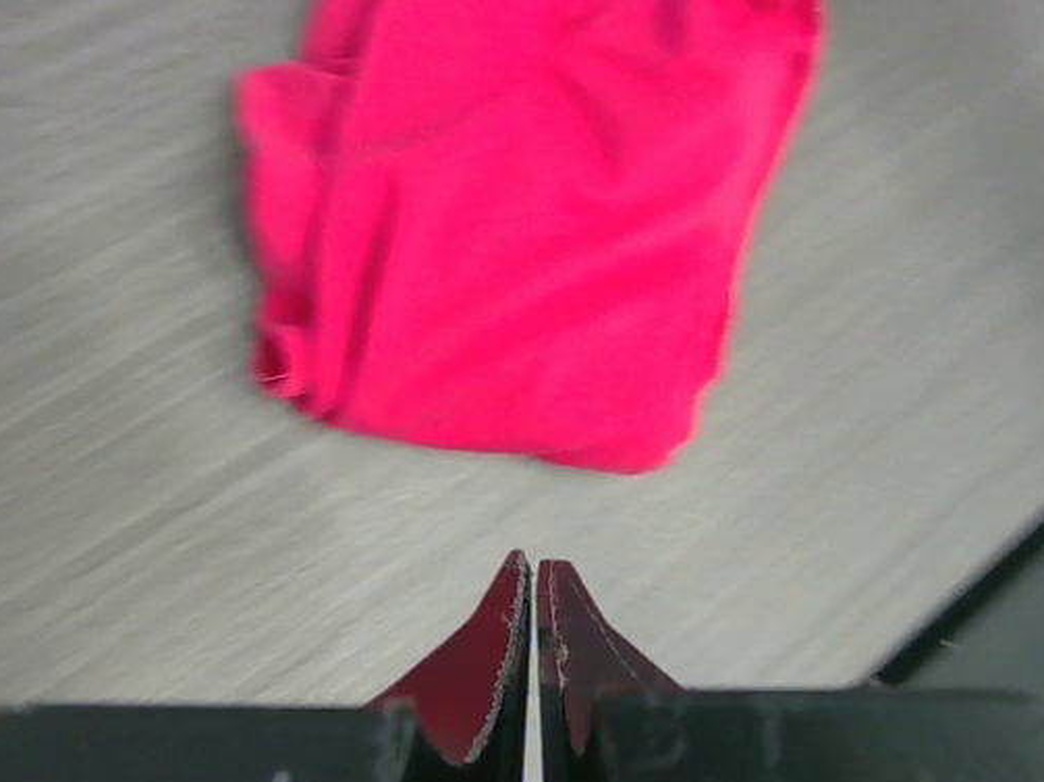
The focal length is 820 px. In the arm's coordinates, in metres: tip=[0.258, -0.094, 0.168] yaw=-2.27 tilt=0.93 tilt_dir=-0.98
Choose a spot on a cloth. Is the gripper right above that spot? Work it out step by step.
Cloth: at (509, 164)
Going straight down, the gripper lands at: (388, 521)
Gap right in the picture ≈ 0.030 m
Gap up in the picture ≈ 0.117 m
Picture right, in the arm's axes = (cos(yaw), sin(yaw)) = (cos(-2.27), sin(-2.27)) = (-0.644, -0.765)
Picture up, in the arm's axes = (-sin(yaw), cos(yaw)) = (0.765, -0.644)
Move = gap right × picture right + gap up × picture up = 0.030 × (-0.644, -0.765) + 0.117 × (0.765, -0.644) = (0.070, -0.098) m
Goal = tip + move = (0.258, -0.094) + (0.070, -0.098) = (0.328, -0.192) m
Distance to move = √(0.070² + (-0.098)²) = 0.120 m
Lined up (within 0.02 m)? 0.120 ≥ 0.02, so no
